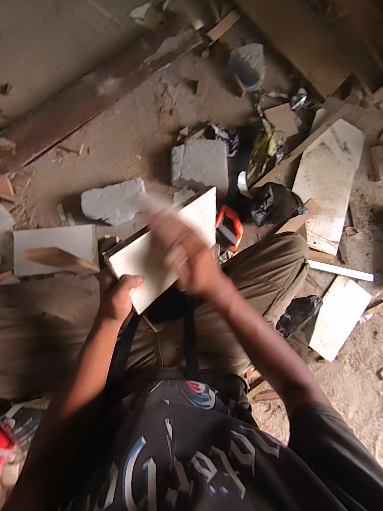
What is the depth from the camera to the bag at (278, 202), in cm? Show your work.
Edge pixels: (250, 208), (307, 208)
Real size across the line of sight ~ 20.1 cm
Size in pixels = 307 - 250 = 57 px
Focal length ~ 200 px
Distance from the camera = focal length * real size / size in pixels = 200 * 20.1 / 57 = 70.5 cm
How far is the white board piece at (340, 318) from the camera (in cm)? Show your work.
Edge pixels: (355, 282), (314, 351)
Real size across the line of sight ~ 34.2 cm
Size in pixels = sqrt((355 - 314)**2 + (351 - 282)**2) = 80 px
Distance from the camera = focal length * real size / size in pixels = 200 * 34.2 / 80 = 85.5 cm
